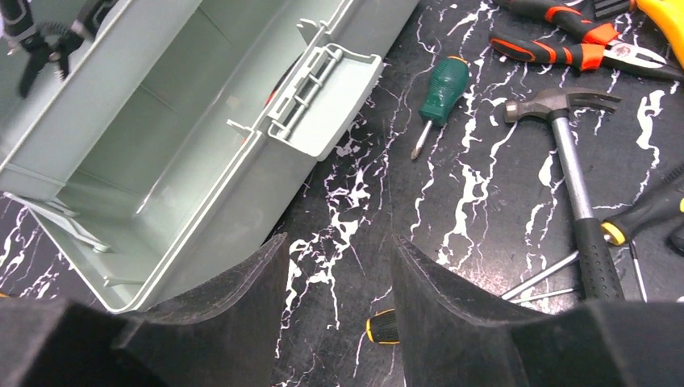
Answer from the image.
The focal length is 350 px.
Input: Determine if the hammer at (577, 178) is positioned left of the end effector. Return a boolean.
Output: false
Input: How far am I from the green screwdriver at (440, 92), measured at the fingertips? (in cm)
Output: 21.5 cm away.
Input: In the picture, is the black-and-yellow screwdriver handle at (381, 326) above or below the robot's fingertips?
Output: In the picture, the black-and-yellow screwdriver handle at (381, 326) is below the robot's fingertips.
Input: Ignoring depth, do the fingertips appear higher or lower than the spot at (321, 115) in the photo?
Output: The fingertips are lower in the photo.
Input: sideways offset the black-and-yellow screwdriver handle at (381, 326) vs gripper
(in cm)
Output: Approximately 3.1 cm to the right.
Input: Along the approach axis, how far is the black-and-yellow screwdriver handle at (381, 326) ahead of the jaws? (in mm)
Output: 11 mm in the pointing direction.
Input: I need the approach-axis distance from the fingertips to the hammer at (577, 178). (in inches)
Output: About 3.5 in along the axis.
